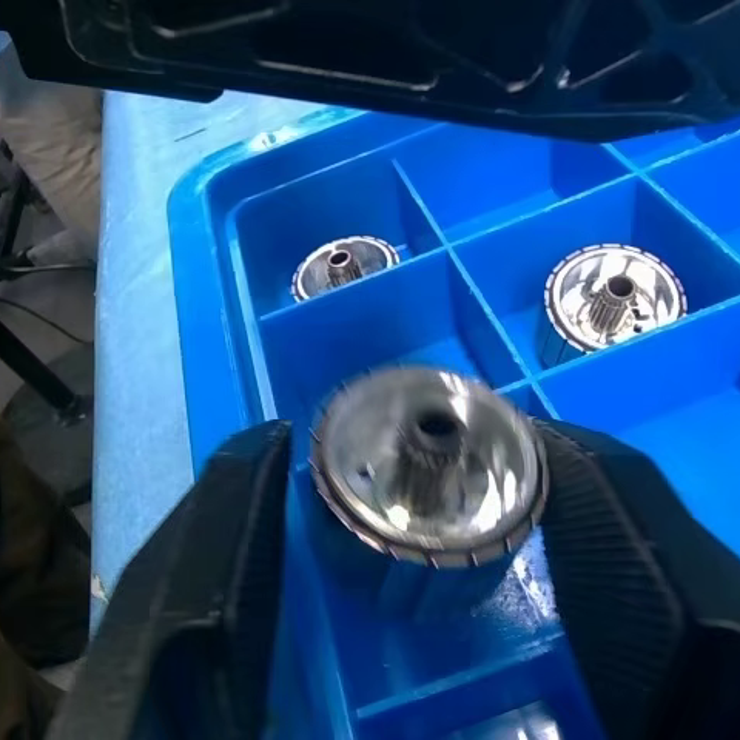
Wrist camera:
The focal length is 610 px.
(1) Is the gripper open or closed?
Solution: Closed around a metal part.
(2) Give me the depth of the roller at (429, 467). [centimetres] Digits only.
Solution: 8.9
(3) how wide the roller at (429, 467) is in centimetres? Digits only.
Solution: 3.5
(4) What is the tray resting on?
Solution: It rests on a light blue surface that looks like a tabletop.
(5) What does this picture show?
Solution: A black gripper holds a round, shiny metal part with a hollow post in its middle, above a blue divided tray where similar parts sit in separate compartments.
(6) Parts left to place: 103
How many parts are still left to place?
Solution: There are 103 parts left to place.
